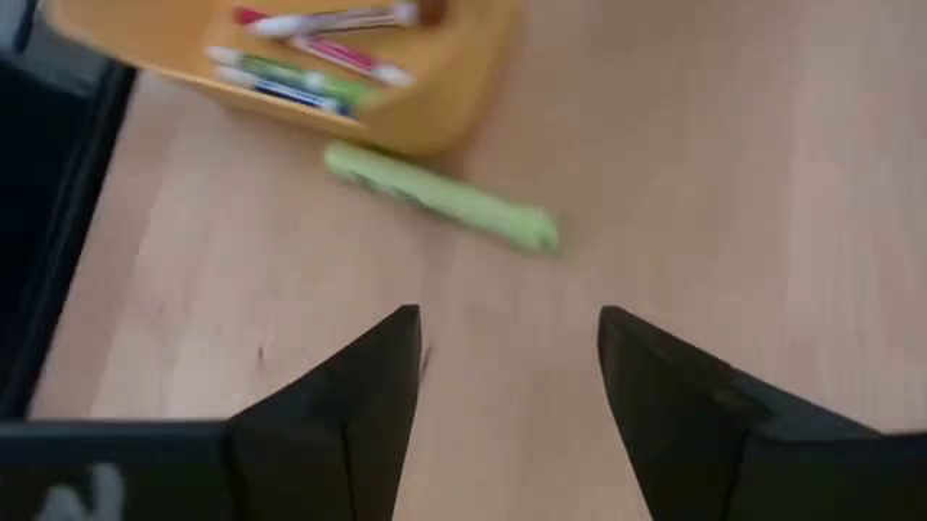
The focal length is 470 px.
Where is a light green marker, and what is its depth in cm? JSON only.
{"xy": [516, 222], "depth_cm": 20.7}
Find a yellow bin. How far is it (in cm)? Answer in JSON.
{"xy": [155, 34], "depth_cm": 25.0}
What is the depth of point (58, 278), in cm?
27.9
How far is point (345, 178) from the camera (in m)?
0.248
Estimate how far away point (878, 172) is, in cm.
18.9
